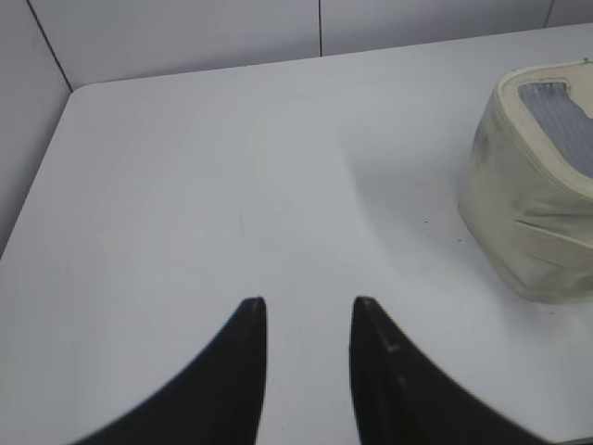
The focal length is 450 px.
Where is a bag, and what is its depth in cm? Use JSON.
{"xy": [533, 185], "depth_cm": 32.7}
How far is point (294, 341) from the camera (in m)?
0.385
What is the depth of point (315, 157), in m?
0.549
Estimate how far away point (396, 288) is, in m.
0.414
